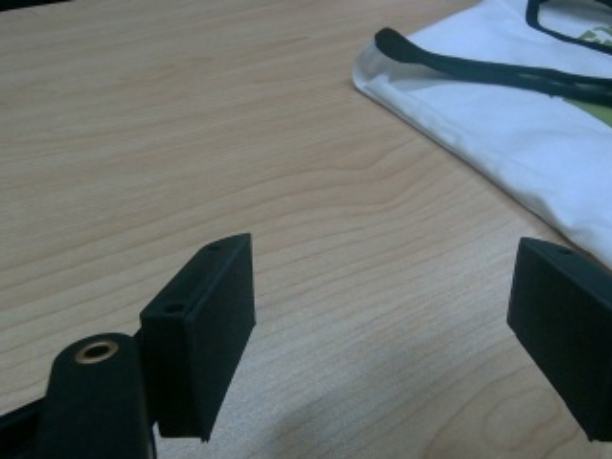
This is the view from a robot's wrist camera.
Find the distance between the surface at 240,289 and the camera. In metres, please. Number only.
0.092
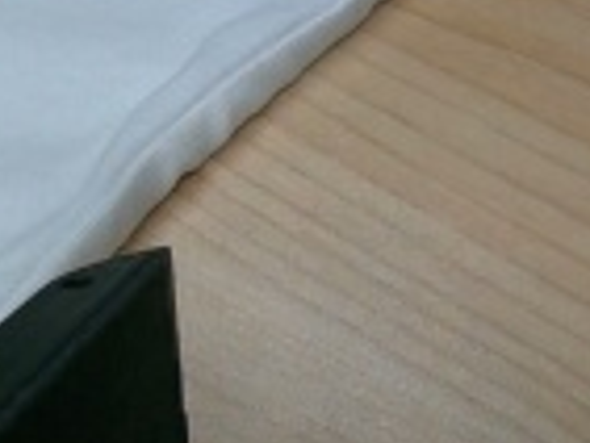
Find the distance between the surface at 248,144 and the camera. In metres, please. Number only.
0.157
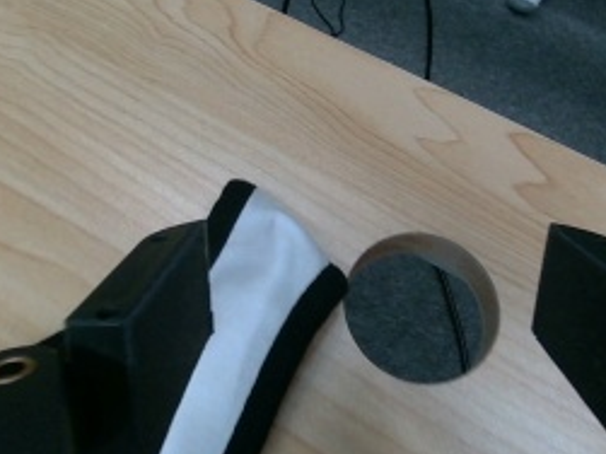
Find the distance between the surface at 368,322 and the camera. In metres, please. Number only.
0.172
